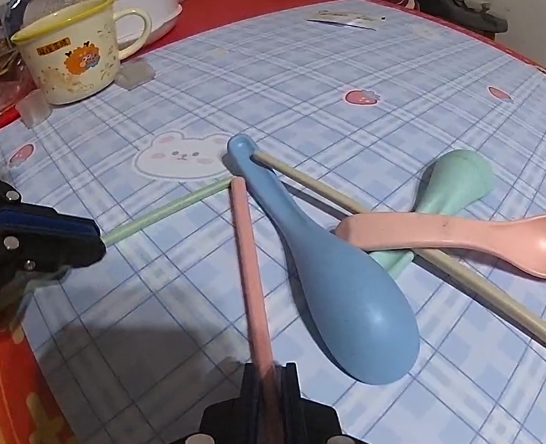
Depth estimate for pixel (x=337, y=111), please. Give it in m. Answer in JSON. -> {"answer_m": 0.252}
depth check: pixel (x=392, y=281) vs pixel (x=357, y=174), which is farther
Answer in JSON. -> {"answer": "pixel (x=357, y=174)"}
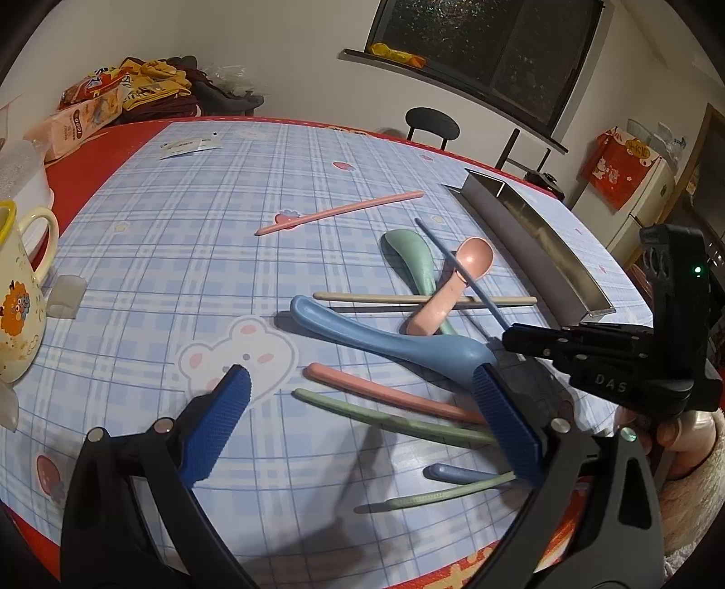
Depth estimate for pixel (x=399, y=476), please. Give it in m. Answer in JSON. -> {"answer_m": 0.119}
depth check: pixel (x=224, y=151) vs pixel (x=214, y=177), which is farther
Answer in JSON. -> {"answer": "pixel (x=224, y=151)"}
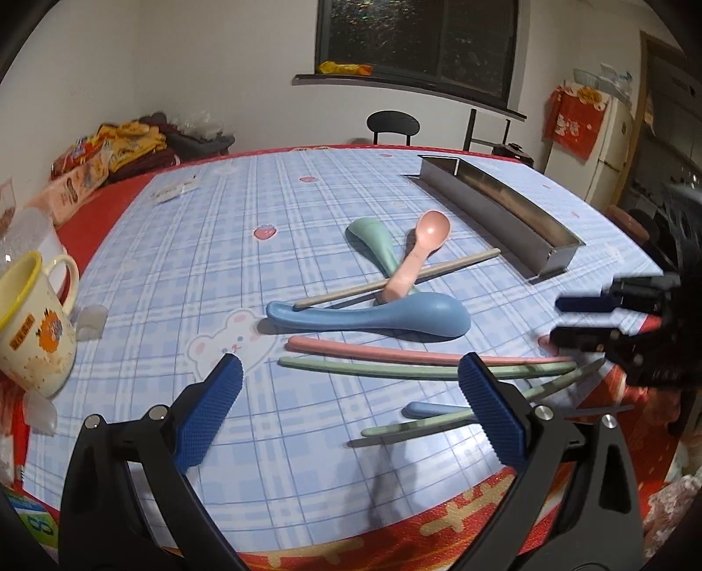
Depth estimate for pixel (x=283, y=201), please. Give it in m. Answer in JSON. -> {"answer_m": 0.328}
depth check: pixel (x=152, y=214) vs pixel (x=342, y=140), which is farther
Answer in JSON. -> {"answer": "pixel (x=342, y=140)"}
